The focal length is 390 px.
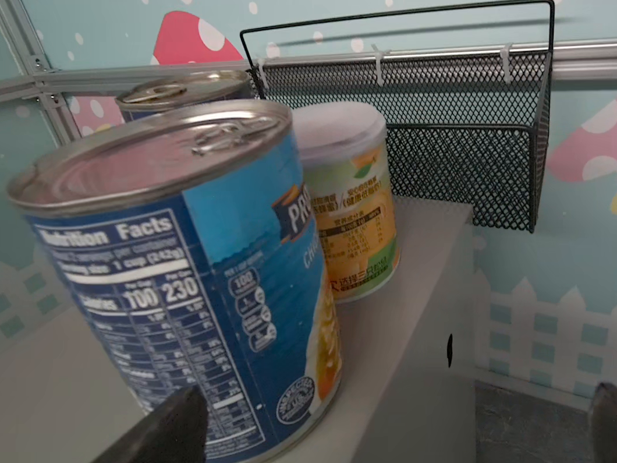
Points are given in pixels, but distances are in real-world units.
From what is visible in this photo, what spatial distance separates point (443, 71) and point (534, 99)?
3.73 inches

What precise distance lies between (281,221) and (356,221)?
77 millimetres

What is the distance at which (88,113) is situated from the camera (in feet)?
2.772

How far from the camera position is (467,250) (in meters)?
0.277

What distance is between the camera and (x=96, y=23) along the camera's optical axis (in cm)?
71.2

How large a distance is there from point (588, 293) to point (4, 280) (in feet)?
3.247

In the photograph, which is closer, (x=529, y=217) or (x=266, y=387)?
(x=266, y=387)

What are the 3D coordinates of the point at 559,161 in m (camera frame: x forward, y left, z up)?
(0.378, -0.276, 0.071)

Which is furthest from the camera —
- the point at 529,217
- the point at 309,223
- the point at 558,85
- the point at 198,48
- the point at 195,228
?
the point at 198,48

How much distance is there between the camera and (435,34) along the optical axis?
396 mm

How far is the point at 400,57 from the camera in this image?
0.393 meters

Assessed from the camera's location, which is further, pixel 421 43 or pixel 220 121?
pixel 421 43

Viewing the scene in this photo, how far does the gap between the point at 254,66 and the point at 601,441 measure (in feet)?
1.656

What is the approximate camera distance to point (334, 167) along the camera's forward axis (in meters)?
0.186

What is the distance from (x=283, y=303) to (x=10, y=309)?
92.3 centimetres

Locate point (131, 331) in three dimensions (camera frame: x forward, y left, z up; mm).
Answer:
(133, 49, -26)

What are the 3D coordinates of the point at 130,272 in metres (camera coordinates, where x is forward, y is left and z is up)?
(0.122, 0.046, -0.009)

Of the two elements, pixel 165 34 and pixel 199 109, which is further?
pixel 165 34

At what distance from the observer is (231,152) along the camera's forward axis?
0.120 metres

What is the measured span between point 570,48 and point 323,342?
329 mm

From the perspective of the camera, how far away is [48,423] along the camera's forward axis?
0.705 ft

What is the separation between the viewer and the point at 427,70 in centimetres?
38.1

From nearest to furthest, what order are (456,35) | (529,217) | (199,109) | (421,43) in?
(199,109) → (529,217) → (456,35) → (421,43)
